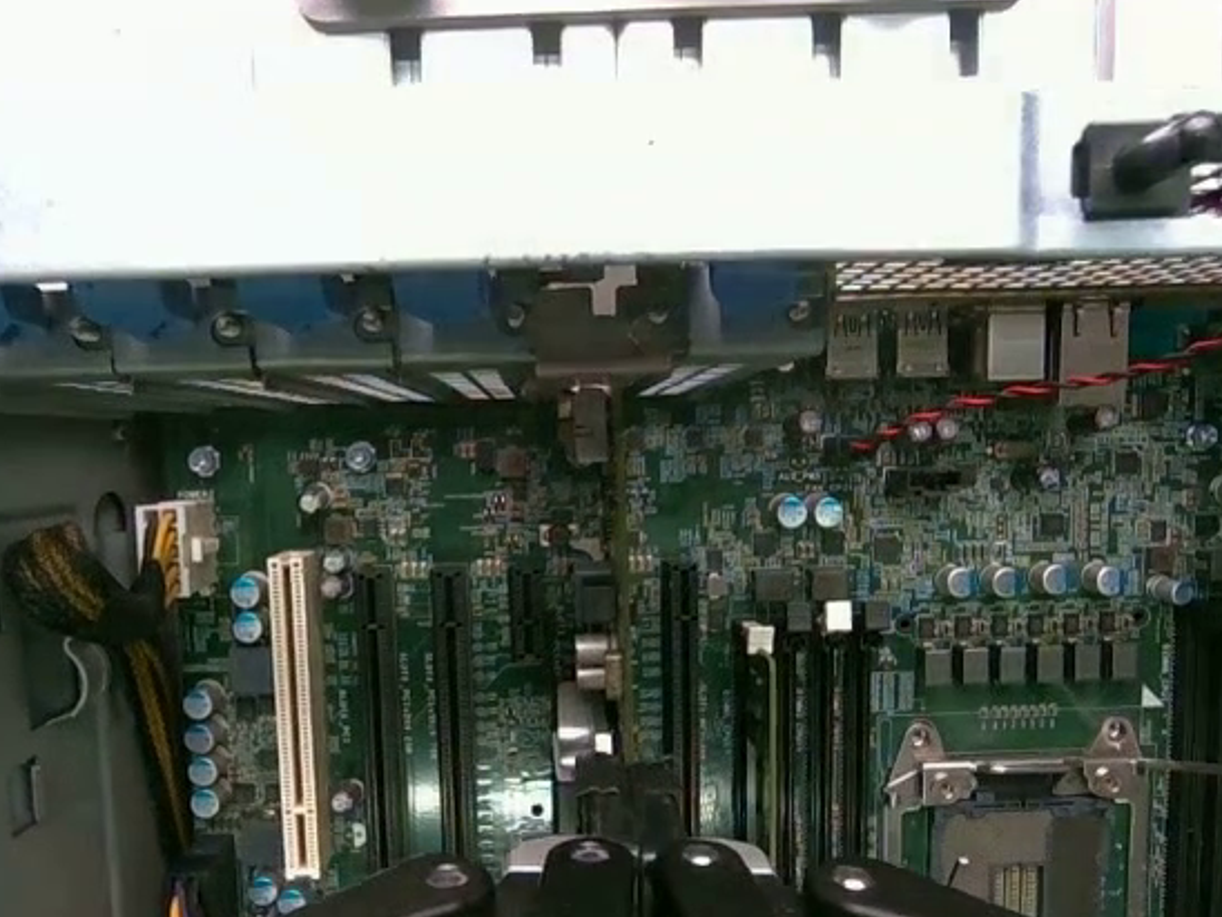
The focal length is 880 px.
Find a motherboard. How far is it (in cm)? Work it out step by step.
Pixel: (884, 616)
Edges: (184, 624), (1176, 633)
Size in pixels = sqrt((1176 - 184)^2 + (633 - 624)^2) = 992 px
True size ≈ 27.6 cm
Distance = focal length * true size / size in pixels = 880 * 27.6 / 992 = 24.5 cm
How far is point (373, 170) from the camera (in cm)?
8.3
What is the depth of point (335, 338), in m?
0.126
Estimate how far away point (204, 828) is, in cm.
24.2
